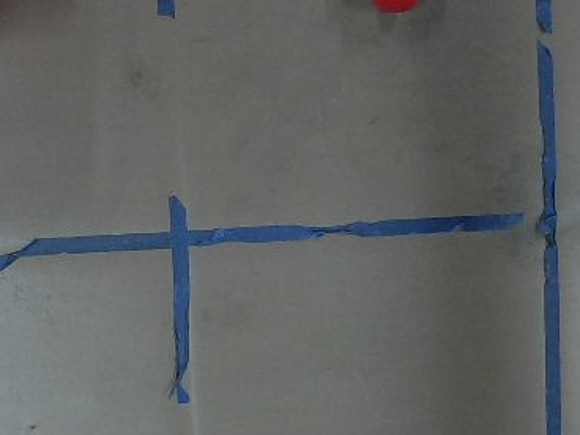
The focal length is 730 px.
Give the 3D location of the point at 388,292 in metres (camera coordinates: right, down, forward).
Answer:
(0.062, 0.048, 0.469)

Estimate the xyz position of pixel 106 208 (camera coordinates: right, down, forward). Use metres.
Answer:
(-0.111, -0.005, 0.439)

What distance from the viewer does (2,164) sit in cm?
42.9

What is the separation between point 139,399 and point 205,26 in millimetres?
233

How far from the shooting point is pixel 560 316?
1.601 feet

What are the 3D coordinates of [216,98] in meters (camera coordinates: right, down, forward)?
(-0.045, -0.073, 0.447)

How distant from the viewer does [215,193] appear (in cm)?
44.9

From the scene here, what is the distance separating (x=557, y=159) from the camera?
0.483 meters

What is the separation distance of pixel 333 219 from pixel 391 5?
134 millimetres

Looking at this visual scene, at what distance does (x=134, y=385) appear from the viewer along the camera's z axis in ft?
1.464

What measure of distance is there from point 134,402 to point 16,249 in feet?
0.387

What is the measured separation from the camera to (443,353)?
476mm

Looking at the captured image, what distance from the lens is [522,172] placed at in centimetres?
48.0

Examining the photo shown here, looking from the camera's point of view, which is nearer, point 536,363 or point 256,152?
point 256,152

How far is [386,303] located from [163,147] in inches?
6.74

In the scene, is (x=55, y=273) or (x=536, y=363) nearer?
(x=55, y=273)

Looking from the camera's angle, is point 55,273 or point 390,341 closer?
point 55,273

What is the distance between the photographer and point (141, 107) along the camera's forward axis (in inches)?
17.33

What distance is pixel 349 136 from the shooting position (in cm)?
46.1

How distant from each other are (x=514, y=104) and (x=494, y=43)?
41mm

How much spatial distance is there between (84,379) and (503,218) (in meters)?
0.283
